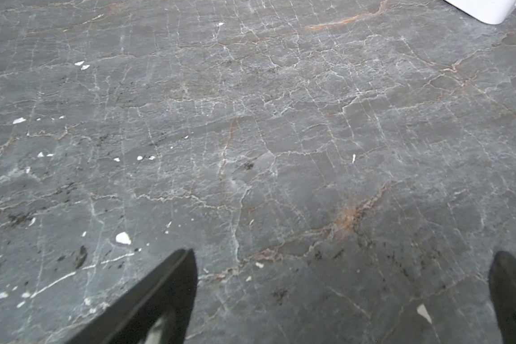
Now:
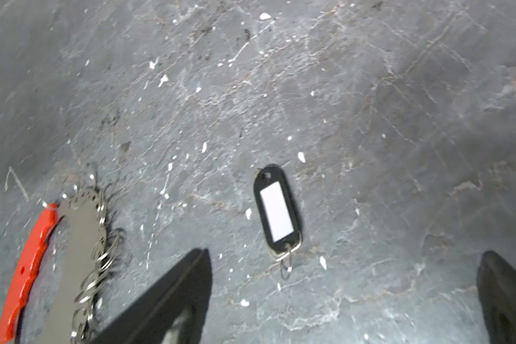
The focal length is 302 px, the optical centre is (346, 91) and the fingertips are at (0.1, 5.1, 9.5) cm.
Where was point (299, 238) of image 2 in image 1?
out of view
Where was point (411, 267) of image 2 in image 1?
out of view
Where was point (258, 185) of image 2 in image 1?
out of view
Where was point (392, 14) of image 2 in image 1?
[294, 318]
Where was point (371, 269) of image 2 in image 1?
out of view
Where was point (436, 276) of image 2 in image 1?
out of view
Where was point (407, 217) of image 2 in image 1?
out of view
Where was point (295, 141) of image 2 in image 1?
out of view
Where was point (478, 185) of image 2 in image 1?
out of view
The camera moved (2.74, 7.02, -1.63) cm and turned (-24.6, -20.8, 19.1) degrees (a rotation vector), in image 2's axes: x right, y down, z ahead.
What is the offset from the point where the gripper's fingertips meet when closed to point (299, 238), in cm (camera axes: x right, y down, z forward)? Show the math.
Same point in image 1: out of view, so can't triangulate
Depth ~ 17.6 cm
Right of the camera ~ -2.7 cm
Down from the camera ~ 8.0 cm
Offset = (right, down, depth) - fingertips = (-2.7, 8.0, 17.6) - (0.1, 5.1, 9.5) = (-2.8, 2.9, 8.1) cm
Between the fingers? no
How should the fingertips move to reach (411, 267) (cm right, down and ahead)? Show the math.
Same point in image 1: out of view, so can't triangulate
Depth ~ 14.9 cm
Right of the camera ~ 3.2 cm
Down from the camera ~ 8.1 cm
Offset = (right, down, depth) - fingertips = (3.2, 8.1, 14.9) - (0.1, 5.1, 9.5) = (3.1, 3.0, 5.4) cm
Between the fingers? no
